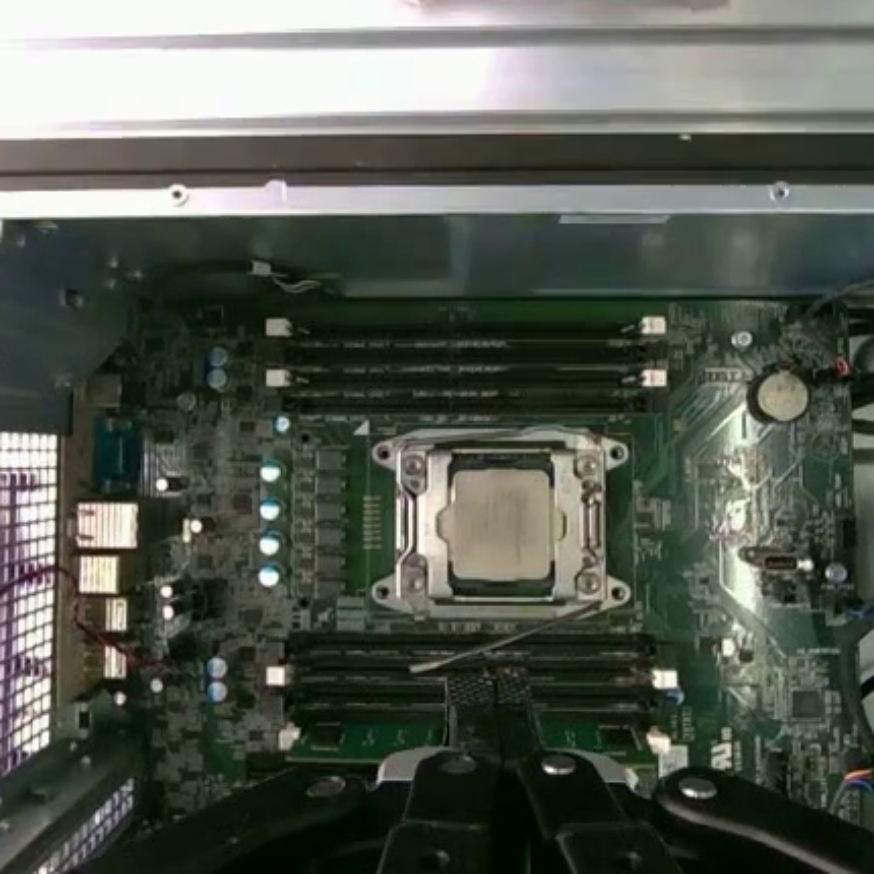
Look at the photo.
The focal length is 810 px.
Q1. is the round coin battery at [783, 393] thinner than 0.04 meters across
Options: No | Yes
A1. Yes

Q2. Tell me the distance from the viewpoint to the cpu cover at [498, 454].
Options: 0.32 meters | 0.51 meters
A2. 0.32 meters

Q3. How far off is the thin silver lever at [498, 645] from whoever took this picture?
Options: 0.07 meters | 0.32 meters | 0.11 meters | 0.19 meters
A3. 0.32 meters

